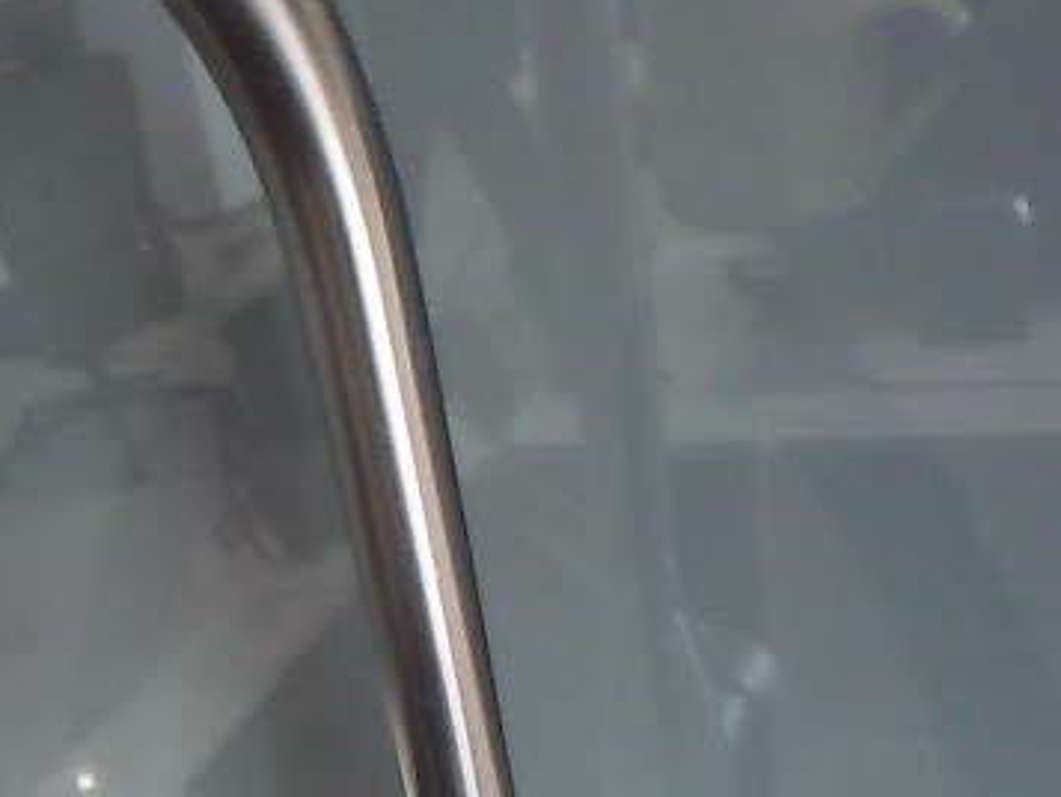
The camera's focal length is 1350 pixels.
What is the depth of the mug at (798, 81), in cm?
26.0
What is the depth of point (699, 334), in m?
0.302
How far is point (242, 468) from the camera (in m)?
0.372
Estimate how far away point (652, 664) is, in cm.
34.6
